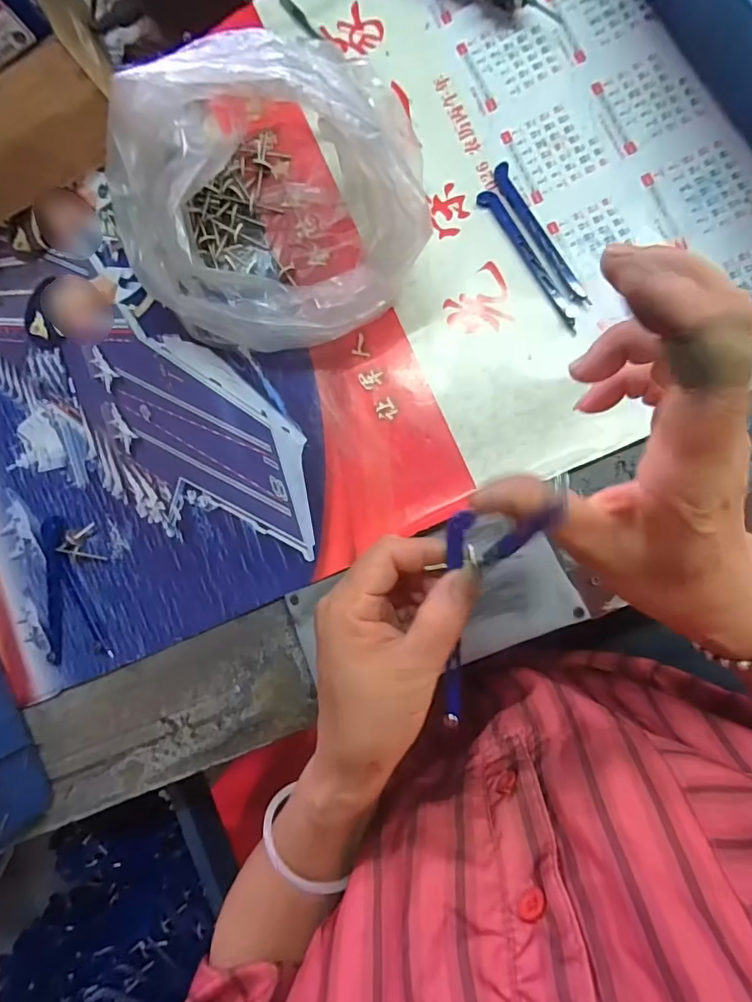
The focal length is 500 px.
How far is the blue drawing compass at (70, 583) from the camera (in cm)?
41.0
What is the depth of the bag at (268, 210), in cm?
33.9
